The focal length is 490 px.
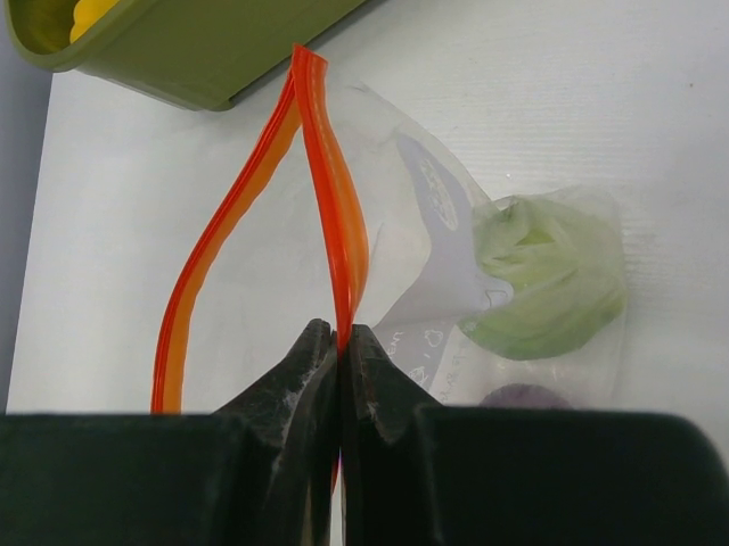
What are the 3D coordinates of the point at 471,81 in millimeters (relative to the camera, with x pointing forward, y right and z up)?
(378, 81, 147)

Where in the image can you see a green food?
(546, 273)

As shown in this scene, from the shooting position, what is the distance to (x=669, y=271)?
1.021 feet

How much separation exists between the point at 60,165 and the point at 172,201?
0.212 meters

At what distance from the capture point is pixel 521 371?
1.129 feet

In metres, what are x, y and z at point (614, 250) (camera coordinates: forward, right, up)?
(0.321, 0.161, 0.014)

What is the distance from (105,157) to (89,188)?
1.68 inches

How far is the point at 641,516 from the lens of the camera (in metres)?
0.030

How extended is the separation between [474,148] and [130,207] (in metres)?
0.380

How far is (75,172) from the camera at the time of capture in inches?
22.99

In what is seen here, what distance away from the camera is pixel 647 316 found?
31.4cm

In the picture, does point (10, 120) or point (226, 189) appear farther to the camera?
point (10, 120)

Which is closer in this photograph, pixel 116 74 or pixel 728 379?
pixel 728 379

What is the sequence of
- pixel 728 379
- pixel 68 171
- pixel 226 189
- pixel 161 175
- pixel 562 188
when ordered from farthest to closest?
1. pixel 68 171
2. pixel 161 175
3. pixel 226 189
4. pixel 562 188
5. pixel 728 379

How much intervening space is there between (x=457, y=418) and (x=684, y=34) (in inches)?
15.12

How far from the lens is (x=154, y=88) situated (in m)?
0.398

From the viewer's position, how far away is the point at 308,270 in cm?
42.5

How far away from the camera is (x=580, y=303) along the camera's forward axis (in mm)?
319
